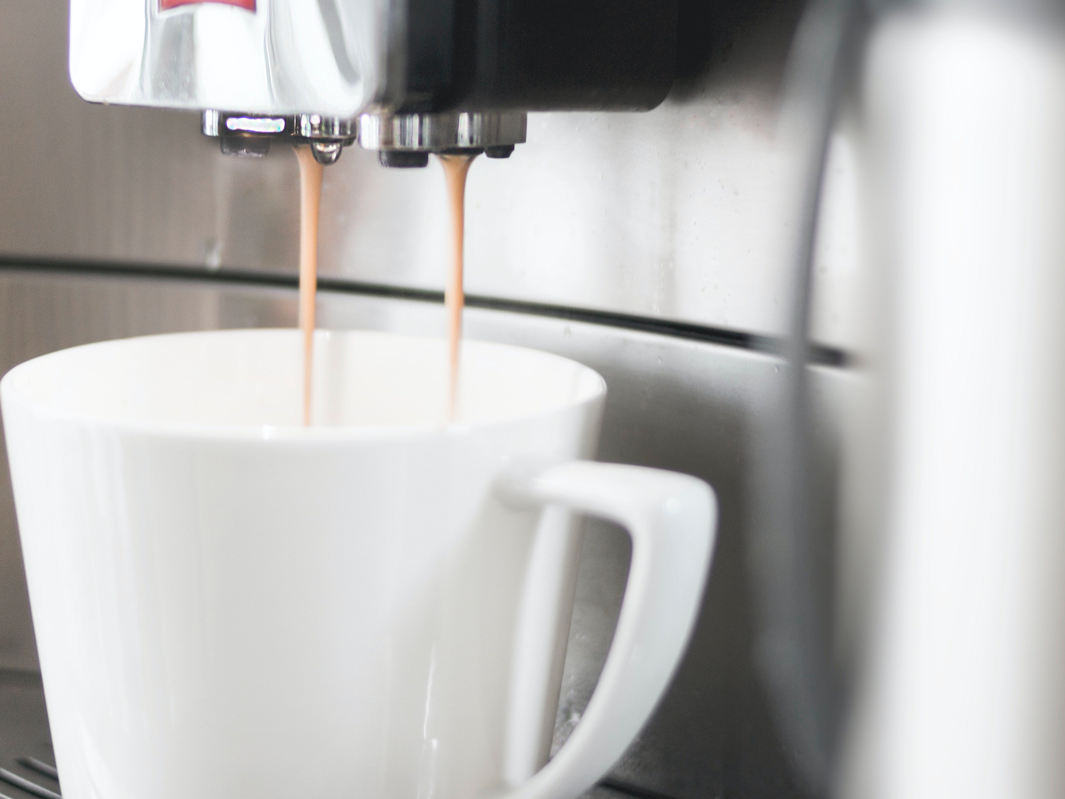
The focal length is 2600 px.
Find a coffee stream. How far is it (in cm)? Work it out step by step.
Pixel: (307, 257)
Opposite edges: (307, 148), (307, 425)
Size in pixels = 425 − 148 = 277 px
True size ≈ 4.5 cm
Distance from the camera = focal length × true size / size in pixels = 2600 × 4.5 / 277 = 42.2 cm
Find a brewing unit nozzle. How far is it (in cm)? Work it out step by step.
Pixel: (440, 135)
Opposite edges: (362, 140), (524, 129)
Size in pixels = √((524 − 362)² + (140 − 129)²) = 162 px
True size ≈ 2.5 cm
Distance from the camera = focal length × true size / size in pixels = 2600 × 2.5 / 162 = 40.1 cm
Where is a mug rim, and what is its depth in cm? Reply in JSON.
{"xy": [270, 430], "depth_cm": 35.9}
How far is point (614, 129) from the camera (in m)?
0.447
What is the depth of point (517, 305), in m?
0.464
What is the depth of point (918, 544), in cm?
31.5
